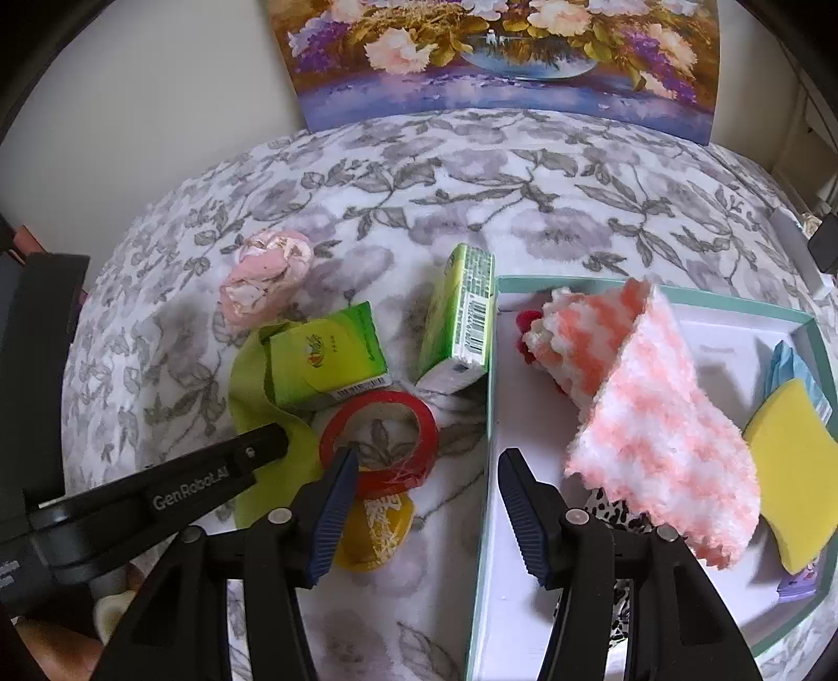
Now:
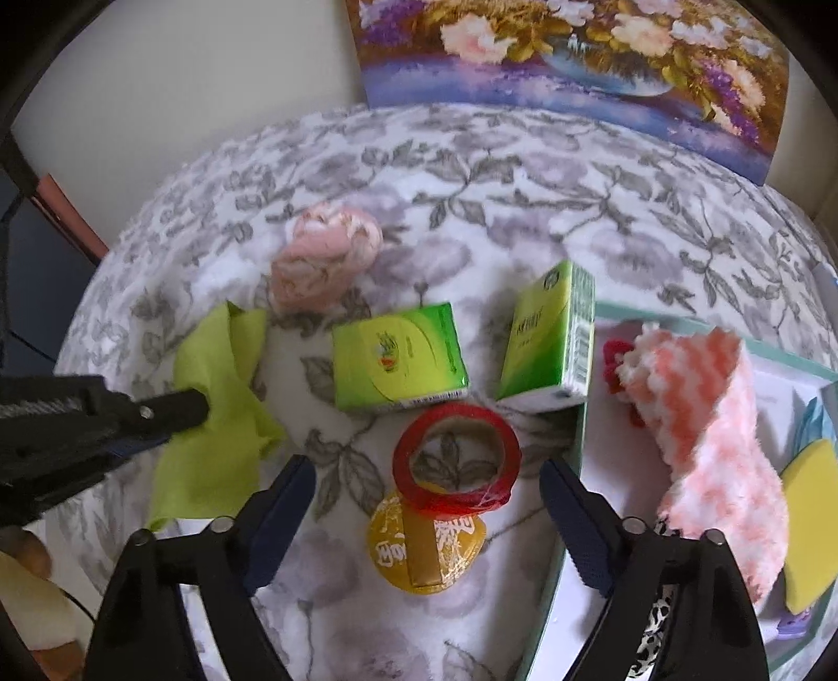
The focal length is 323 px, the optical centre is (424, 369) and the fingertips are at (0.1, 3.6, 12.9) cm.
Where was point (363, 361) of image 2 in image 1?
[295, 362]
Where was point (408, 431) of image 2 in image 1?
[333, 419]
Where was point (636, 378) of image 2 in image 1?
[541, 343]
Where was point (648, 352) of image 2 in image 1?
[551, 316]
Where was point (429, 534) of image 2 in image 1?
[361, 513]
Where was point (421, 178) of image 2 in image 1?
[349, 194]
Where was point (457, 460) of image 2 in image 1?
[387, 444]
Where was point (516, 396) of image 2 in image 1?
[427, 377]
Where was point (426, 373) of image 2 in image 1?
[348, 364]
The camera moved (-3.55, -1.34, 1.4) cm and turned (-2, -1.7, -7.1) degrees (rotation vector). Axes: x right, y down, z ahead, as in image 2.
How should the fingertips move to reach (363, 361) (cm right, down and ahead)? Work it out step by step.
Match in image 1: (295, 362)
Lens distortion: too large to triangulate
Depth by eye ≈ 15.2 cm
Right of the camera = (x − centre x) × depth / focal length = (363 − 424) × 15.2 / 323 = -2.9 cm
Down from the camera = (y − centre y) × depth / focal length = (361 − 369) × 15.2 / 323 = -0.4 cm
From the fingertips = (right, down, depth) − fingertips = (-2.9, -0.4, 15.2) − (0.1, 3.6, 12.9) = (-3.0, -4.0, 2.3) cm
Would the fingertips close on that exact spot? no
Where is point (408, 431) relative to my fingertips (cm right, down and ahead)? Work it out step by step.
Match in image 1: (333, 419)
Lens distortion: small
With the camera's turn undone = (333, 419) rotated by (2, 1.7, 7.1) degrees = (339, 396)
Parallax in x = 339 − 408 = -69 px
Pixels from centre = 339 − 424 = -85 px
Depth = (focal length × move right − pixels from centre × move ahead) / parallax = (323 × (-3.55) − (-85) × 1.4) / (-69) = (-1146.65 − (-119)) / (-69) = -1027.65 / (-69) = 14.9 cm
Right of the camera = (x − centre x) × depth / focal length = (408 − 424) × 14.9 / 323 = -0.7 cm
Down from the camera = (y − centre y) × depth / focal length = (431 − 369) × 14.9 / 323 = 2.9 cm
From the fingertips = (right, down, depth) − fingertips = (-0.7, 2.9, 14.9) − (0.1, 3.6, 12.9) = (-0.8, -0.7, 2.0) cm
Would the fingertips close on that exact spot? no
